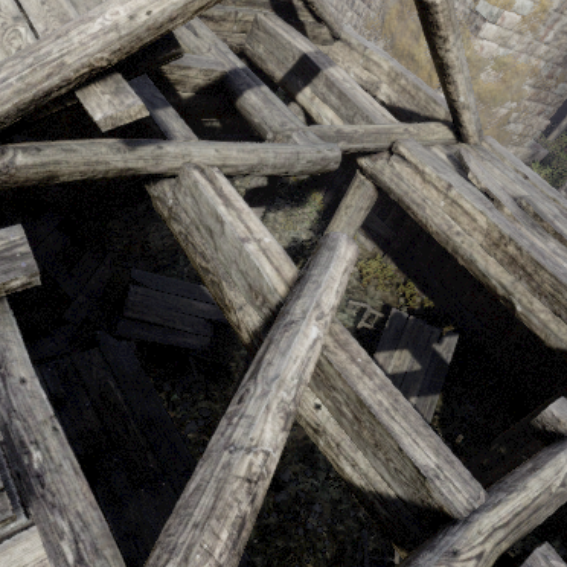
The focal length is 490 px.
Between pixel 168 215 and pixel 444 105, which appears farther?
pixel 444 105

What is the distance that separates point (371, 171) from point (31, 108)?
18.1 feet

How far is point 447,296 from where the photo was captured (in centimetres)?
1081

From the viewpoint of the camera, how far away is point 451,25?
6606 mm

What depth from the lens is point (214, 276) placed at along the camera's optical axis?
5.03m

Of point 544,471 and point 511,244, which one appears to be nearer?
point 544,471

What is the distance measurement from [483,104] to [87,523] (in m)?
17.6

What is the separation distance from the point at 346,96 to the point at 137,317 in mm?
5405

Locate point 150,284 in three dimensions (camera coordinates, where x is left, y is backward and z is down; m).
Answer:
(2.61, -9.47, 0.04)

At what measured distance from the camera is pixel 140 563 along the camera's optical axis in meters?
5.02

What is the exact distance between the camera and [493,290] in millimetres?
7082

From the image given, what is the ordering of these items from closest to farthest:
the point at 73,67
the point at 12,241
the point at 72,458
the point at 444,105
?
the point at 72,458
the point at 12,241
the point at 73,67
the point at 444,105

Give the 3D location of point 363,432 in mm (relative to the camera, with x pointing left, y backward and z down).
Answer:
(-643, -3887, 1210)

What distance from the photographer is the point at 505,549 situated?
3.39m

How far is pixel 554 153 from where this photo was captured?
2365 cm

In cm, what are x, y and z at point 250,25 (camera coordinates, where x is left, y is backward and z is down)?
(68, -1022, -519)

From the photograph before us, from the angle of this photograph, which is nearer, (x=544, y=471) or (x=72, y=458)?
(x=72, y=458)

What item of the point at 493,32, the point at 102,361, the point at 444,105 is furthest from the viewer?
the point at 493,32

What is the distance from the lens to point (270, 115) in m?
7.01

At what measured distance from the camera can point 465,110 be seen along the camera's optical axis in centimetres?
825

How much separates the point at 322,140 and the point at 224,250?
282 centimetres

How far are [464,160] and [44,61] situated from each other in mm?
6064

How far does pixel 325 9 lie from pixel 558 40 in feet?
30.3
